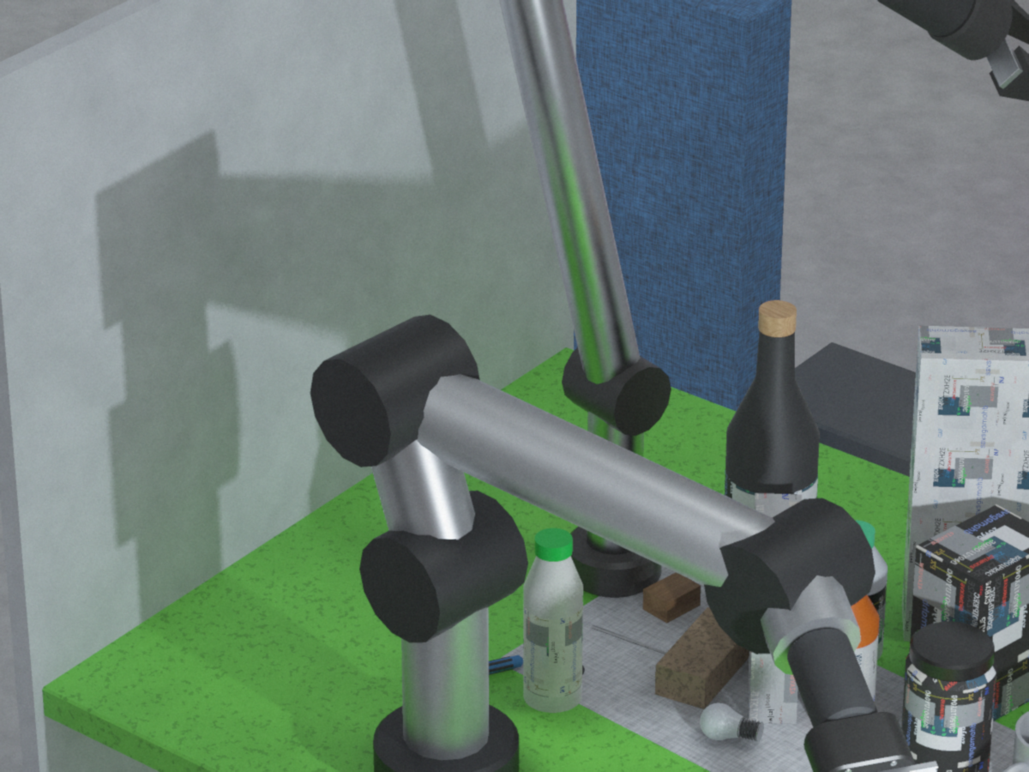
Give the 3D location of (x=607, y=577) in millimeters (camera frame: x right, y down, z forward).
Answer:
(79, 162, 3153)

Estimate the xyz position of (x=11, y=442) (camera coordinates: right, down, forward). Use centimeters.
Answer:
(-39.5, 4.4, 292.8)

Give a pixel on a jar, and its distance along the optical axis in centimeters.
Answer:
[950,696], 287.3 centimeters

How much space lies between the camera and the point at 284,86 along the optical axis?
3064 millimetres

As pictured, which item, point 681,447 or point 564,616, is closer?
point 564,616

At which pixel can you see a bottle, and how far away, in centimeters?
[552, 625], 297.9 centimeters

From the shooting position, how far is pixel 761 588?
274.2cm

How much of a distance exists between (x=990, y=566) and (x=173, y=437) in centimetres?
68.3

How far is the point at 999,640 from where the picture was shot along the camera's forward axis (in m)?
2.97

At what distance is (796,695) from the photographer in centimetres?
299.3

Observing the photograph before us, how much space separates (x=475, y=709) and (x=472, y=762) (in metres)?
0.04

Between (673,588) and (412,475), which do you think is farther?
(673,588)

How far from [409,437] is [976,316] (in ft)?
8.54

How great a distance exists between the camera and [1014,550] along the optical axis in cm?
295.7

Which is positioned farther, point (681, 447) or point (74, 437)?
point (681, 447)

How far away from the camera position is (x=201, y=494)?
3.15 m

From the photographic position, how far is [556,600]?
116.86 inches

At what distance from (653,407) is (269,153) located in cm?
38.1

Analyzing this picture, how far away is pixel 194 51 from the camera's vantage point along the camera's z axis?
2.96 metres
